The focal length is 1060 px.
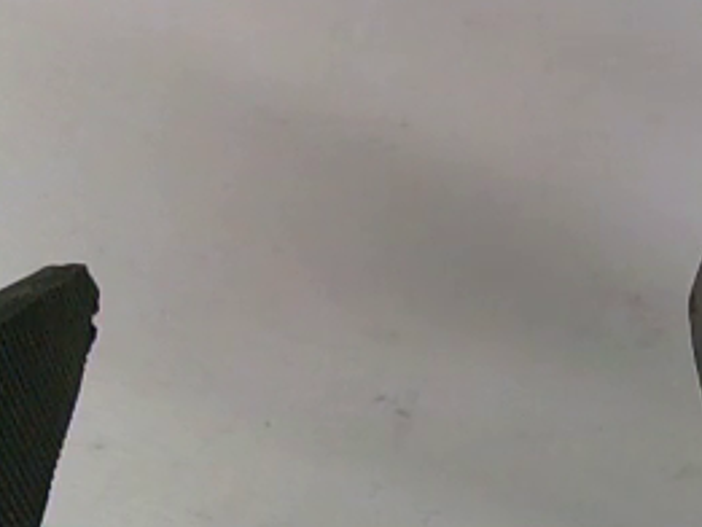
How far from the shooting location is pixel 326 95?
1.211 feet

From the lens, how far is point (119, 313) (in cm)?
33.3

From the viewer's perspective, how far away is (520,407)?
342 millimetres

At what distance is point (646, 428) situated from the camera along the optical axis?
345 millimetres

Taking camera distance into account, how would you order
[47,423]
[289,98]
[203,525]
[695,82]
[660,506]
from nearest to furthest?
[47,423]
[203,525]
[660,506]
[289,98]
[695,82]

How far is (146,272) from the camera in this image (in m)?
0.339

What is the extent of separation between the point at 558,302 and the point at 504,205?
3.8cm

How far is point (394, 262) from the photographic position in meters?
0.352

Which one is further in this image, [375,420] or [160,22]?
[160,22]

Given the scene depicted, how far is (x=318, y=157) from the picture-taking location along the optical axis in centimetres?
36.0

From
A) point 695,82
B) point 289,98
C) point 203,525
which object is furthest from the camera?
point 695,82

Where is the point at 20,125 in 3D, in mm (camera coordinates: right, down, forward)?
(-109, -46, 350)

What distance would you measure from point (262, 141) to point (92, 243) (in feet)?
0.215

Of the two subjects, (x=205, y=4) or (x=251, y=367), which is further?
(x=205, y=4)

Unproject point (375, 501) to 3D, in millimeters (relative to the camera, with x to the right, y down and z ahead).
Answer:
(8, 71, 326)

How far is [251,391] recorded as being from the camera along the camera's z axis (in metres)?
0.332

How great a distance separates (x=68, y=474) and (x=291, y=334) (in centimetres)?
7.8

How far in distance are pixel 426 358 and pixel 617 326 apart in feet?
0.220

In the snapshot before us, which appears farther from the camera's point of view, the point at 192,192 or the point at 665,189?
the point at 665,189

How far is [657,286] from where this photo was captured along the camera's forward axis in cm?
36.2

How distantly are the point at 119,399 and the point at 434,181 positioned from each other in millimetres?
126

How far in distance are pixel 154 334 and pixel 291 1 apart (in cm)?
13.2

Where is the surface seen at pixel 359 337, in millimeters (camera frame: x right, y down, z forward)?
(3, 23, 342)
